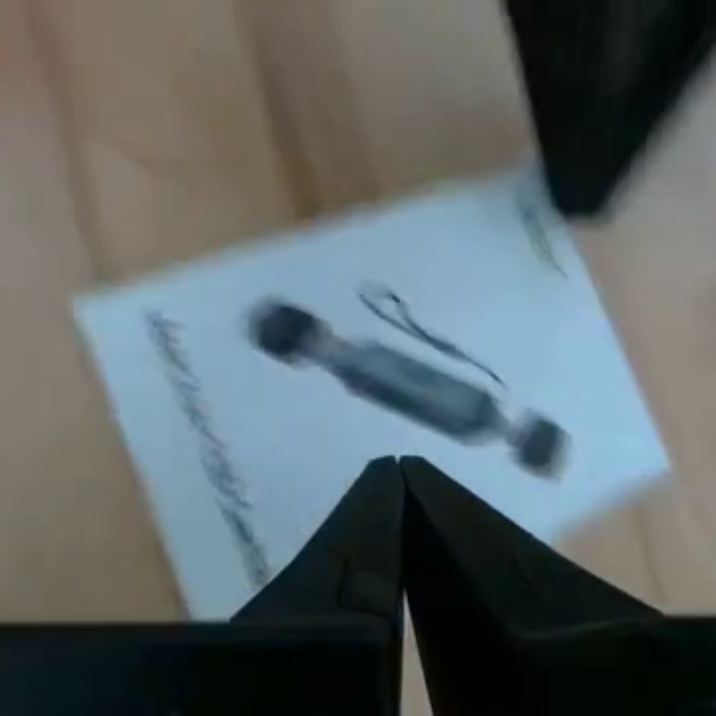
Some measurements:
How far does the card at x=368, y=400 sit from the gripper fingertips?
~3.8 cm
